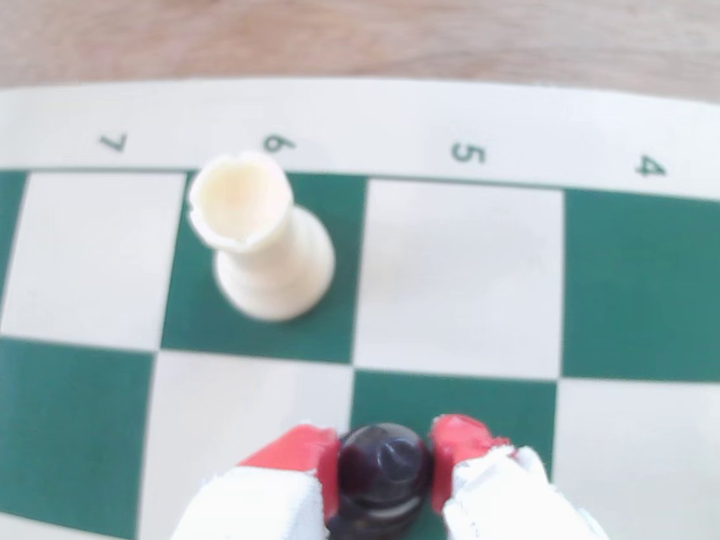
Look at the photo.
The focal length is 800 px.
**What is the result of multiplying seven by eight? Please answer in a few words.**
It is fifty-six.

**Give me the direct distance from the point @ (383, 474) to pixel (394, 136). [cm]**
7.0 cm

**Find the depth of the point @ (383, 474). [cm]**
11.5 cm

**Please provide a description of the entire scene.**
The photo shows part of a green and white chessboard with numbers along its border, resting on a wooden surface. A white rook stands on a green square, while a gripper with red and white fingers closes around a dark, rounded piece at the bottom of the view.

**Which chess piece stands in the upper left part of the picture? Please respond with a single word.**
Rook

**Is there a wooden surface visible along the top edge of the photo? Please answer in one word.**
Yes

